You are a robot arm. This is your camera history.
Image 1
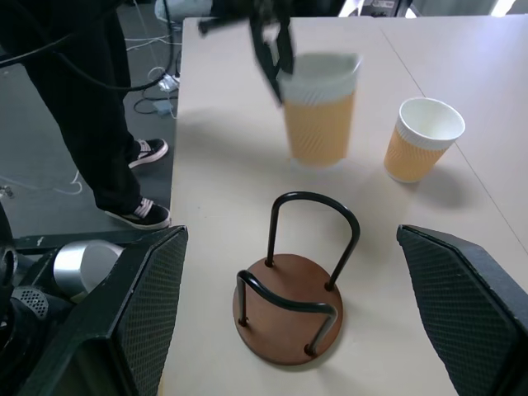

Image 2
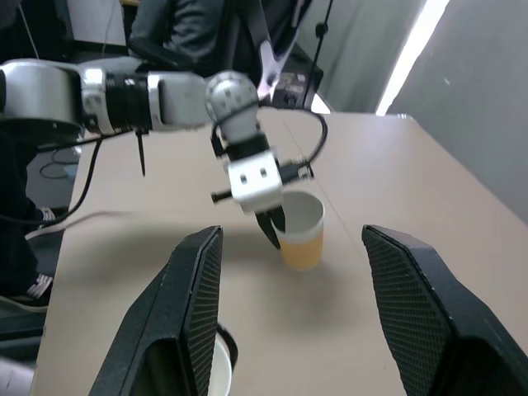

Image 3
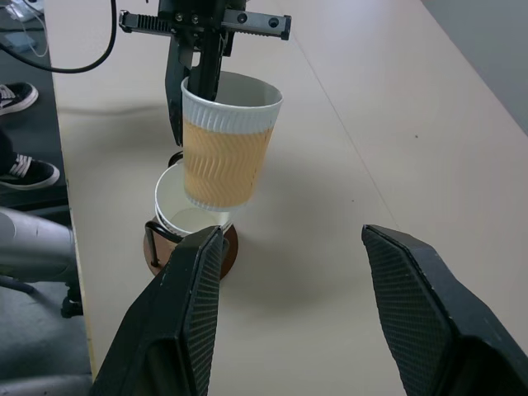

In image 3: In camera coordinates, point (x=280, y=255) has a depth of 38.9cm.
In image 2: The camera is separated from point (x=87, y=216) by 44.2cm.
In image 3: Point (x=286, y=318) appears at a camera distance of 35.7cm.
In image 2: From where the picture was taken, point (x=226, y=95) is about 32.1cm away.
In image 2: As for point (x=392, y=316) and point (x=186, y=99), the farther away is point (x=186, y=99).
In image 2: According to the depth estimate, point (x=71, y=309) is 35.0cm from the camera.
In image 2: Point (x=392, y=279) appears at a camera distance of 8.4cm.
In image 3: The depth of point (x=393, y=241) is 8.4cm.
